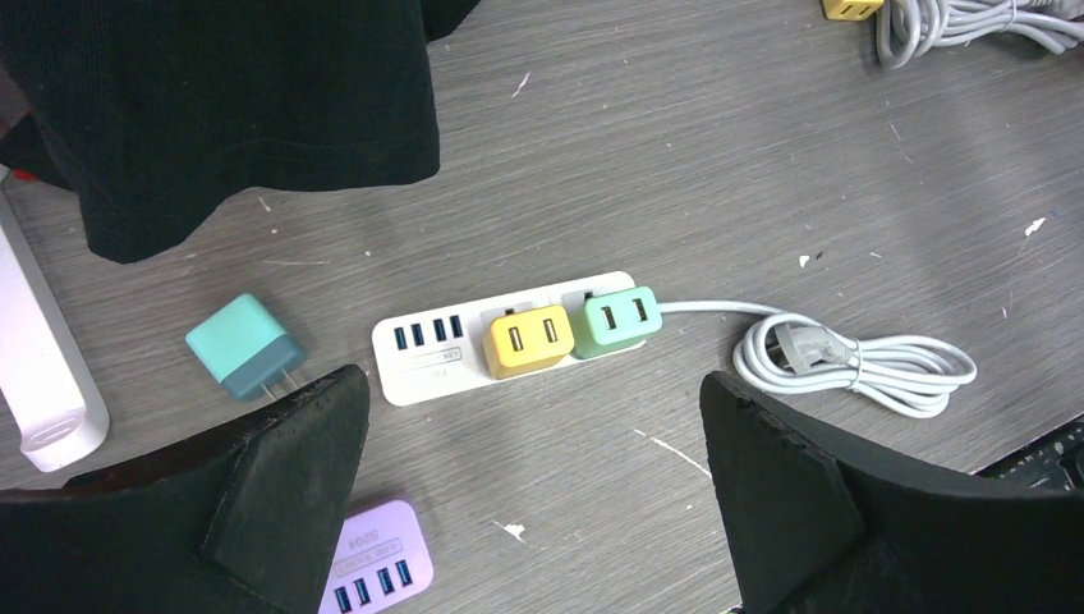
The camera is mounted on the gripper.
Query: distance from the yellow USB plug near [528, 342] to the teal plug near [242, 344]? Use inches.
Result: 6.0in
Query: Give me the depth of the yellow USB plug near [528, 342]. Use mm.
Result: 271mm
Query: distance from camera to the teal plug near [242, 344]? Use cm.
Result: 28.9cm
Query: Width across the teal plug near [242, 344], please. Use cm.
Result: 4.1cm
